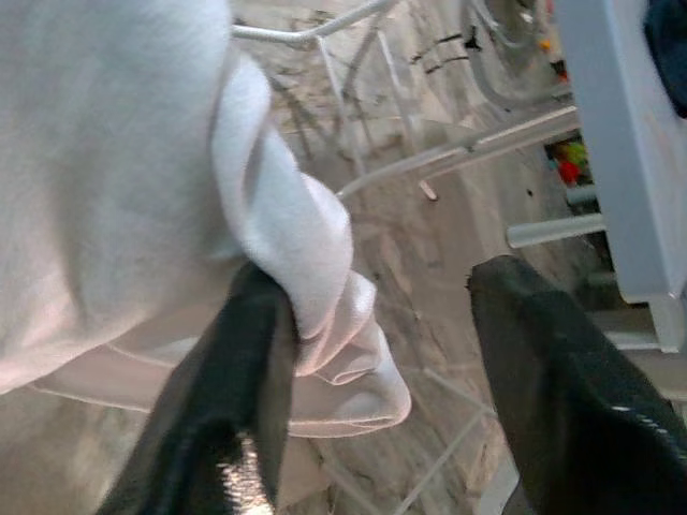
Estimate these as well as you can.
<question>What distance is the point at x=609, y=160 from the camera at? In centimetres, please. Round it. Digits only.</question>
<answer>36</answer>
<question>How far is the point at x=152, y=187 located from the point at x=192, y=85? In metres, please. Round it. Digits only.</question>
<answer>0.02</answer>
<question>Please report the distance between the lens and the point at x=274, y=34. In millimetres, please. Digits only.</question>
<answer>880</answer>
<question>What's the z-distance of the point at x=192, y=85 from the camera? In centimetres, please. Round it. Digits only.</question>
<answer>7</answer>
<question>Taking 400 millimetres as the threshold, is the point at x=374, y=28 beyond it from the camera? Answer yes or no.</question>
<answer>yes</answer>
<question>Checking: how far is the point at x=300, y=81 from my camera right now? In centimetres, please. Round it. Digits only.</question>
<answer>100</answer>
